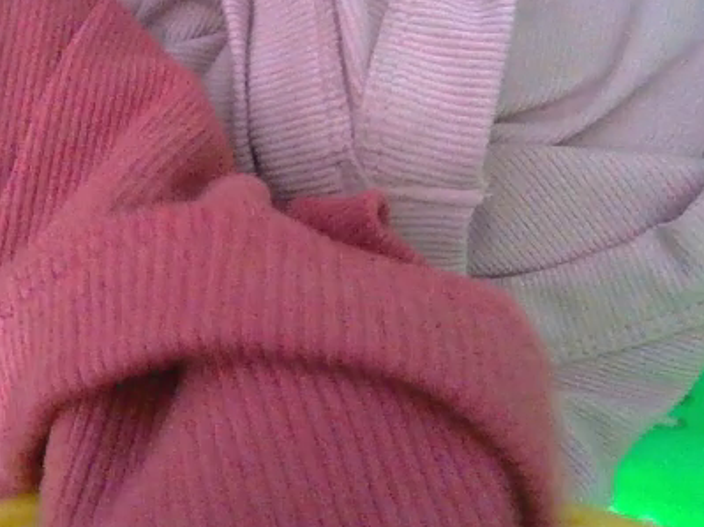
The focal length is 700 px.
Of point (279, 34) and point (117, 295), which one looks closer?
point (117, 295)

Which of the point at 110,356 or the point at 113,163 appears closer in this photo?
the point at 110,356

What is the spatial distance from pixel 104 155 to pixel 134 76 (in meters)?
0.02

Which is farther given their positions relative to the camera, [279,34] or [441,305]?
[279,34]

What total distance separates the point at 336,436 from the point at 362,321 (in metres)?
0.01

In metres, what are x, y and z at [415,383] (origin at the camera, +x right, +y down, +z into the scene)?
(0.006, 0.011, 0.065)

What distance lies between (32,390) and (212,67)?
0.329 ft

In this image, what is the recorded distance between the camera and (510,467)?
68 millimetres

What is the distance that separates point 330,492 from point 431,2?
10.4 centimetres

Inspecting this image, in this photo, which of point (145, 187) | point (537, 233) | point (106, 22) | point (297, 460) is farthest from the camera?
point (537, 233)

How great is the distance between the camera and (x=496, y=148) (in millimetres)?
163

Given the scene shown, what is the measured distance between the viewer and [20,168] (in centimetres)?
10.1

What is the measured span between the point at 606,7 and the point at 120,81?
0.11m

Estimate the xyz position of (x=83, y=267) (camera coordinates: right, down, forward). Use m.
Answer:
(-0.029, 0.000, 0.072)

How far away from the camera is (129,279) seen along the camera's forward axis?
70 mm

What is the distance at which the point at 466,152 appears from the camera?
13.4cm

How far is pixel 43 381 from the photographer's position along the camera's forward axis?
2.64 inches

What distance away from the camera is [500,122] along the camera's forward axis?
164 mm

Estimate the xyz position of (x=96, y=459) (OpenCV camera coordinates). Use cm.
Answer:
(-2.5, 1.9, 6.6)

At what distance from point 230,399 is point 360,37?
0.09 m

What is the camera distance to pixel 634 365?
16.9cm

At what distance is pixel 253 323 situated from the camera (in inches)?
2.56

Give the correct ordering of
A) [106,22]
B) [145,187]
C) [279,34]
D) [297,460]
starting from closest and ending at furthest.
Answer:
[297,460] → [145,187] → [106,22] → [279,34]
